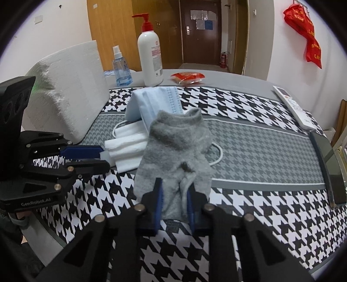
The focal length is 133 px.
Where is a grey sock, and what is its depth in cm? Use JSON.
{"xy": [178, 147], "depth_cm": 13.3}
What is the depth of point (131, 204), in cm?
12.3
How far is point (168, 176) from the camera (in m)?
0.126
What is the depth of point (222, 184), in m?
0.131
